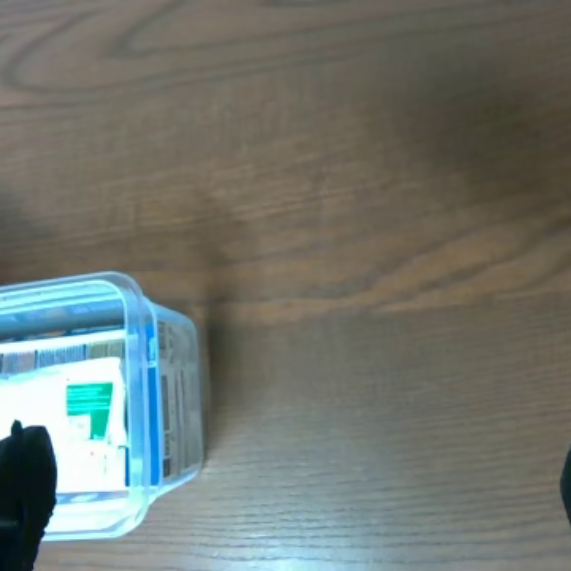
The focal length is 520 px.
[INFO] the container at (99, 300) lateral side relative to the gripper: left
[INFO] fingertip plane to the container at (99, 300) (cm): 19.3
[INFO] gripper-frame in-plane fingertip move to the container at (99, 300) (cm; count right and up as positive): [-12.2, -6.1]
